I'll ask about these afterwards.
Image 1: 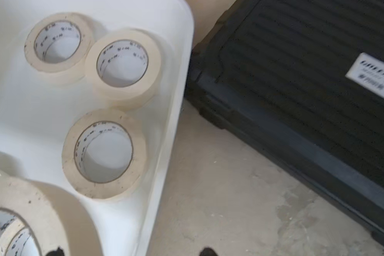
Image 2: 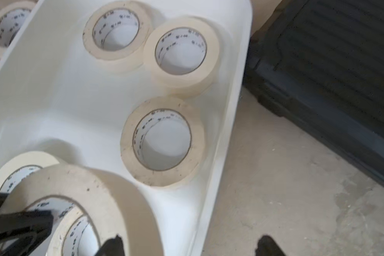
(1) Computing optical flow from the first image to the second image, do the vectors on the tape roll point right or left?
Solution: Right.
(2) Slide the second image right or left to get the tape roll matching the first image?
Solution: Left.
